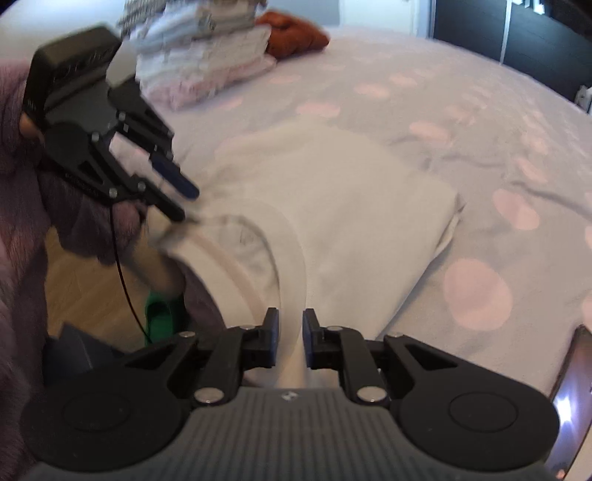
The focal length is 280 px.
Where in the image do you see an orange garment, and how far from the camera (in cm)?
[296, 33], 60.8 cm

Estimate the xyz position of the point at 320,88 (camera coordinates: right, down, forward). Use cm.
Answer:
(5.6, -31.7, 48.0)

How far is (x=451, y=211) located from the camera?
0.731 ft

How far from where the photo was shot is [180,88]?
1.557 feet

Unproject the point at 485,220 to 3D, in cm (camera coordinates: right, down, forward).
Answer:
(21.0, -3.1, 24.7)

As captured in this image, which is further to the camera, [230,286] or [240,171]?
[240,171]

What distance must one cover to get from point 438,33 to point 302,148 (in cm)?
266.9

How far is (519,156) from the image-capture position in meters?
0.33

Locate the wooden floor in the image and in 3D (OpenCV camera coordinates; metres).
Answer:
(92, 296), at (-0.744, 0.175, 0.830)

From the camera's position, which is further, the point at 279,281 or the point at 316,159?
the point at 316,159

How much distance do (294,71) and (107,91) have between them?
502 millimetres

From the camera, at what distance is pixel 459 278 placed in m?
0.21

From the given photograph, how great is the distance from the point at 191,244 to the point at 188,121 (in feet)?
1.08

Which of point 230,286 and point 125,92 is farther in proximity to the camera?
point 125,92

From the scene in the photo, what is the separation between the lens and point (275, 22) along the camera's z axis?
602mm

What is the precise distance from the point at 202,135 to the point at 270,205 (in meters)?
0.24

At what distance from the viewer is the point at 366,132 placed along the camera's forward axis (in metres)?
0.36

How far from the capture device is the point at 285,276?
0.18m

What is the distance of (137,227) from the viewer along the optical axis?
368 mm
